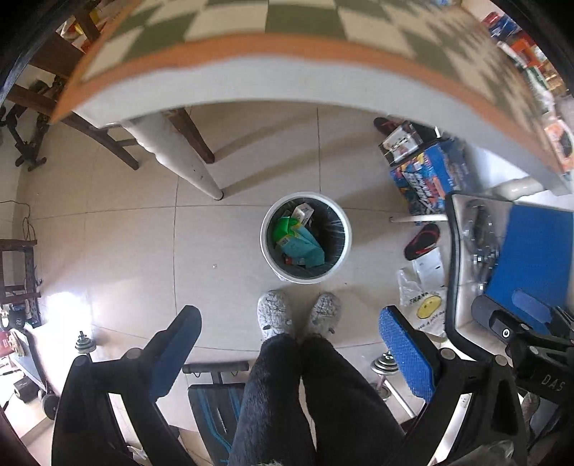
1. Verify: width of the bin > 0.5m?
no
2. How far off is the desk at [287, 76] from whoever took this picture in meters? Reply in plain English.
The z-distance from the camera to the desk is 0.149m.
